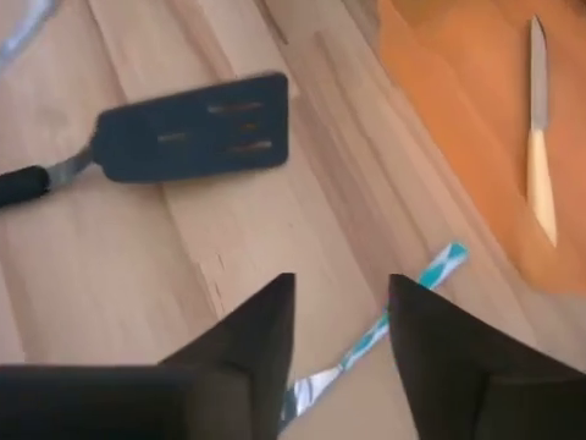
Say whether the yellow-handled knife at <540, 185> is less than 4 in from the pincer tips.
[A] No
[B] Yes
[A]
